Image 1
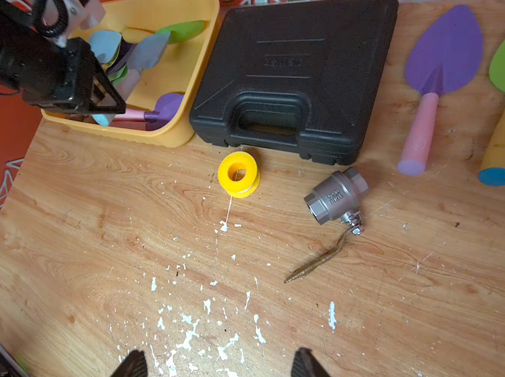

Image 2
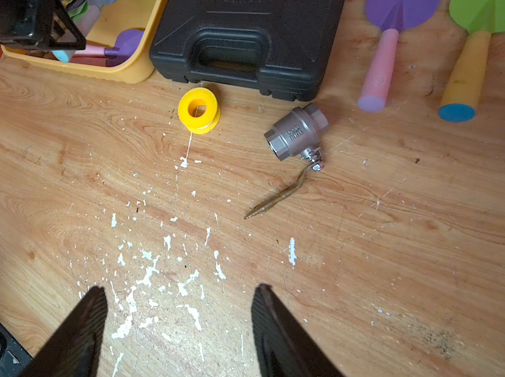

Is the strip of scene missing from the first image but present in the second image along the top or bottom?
bottom
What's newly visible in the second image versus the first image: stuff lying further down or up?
down
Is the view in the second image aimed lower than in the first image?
yes
